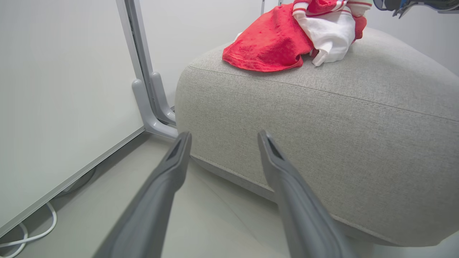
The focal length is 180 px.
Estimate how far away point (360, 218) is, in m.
0.286
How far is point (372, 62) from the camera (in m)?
0.285
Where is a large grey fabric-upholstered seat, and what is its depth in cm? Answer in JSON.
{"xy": [357, 115], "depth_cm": 23.5}
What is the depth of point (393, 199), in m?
0.243
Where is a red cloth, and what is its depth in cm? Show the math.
Pixel: (266, 49)
Opposite edges: (231, 63), (302, 29)
Size in the image = √((302 − 231)² + (63 − 29)²) = 79 px
Actual size ≈ 12.7 cm
Distance from the camera = focal length × actual size ÷ size in the image = 180 × 12.7 ÷ 79 = 28.9 cm
